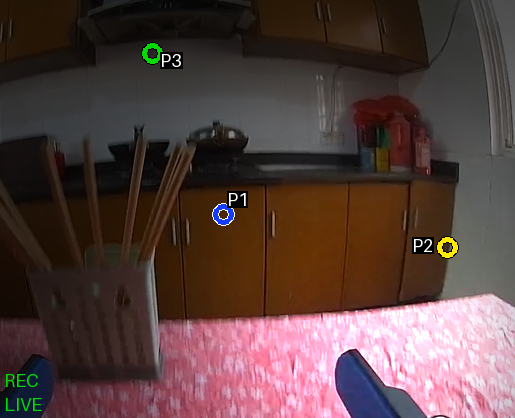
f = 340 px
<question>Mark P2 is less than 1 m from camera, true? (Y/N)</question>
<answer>N</answer>
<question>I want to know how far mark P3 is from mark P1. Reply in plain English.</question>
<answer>~1.14 m</answer>
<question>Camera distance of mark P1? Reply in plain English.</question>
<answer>Estimated at 1.50 m.</answer>
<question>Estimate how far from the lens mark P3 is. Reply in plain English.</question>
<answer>1.85 m, roughly.</answer>
